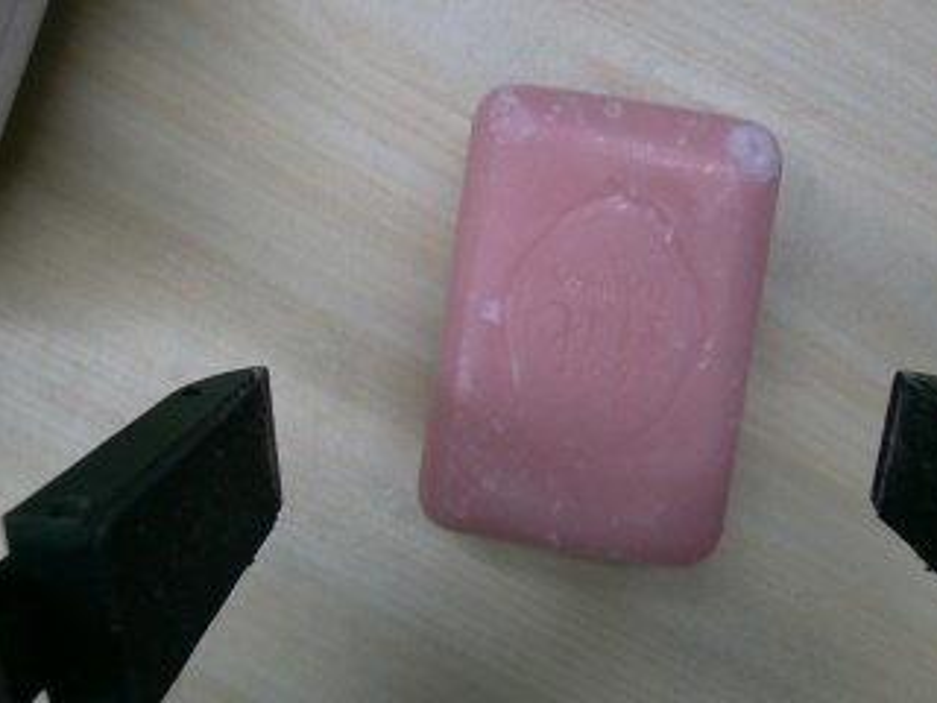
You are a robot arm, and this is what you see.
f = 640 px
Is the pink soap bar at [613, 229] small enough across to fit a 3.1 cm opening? no
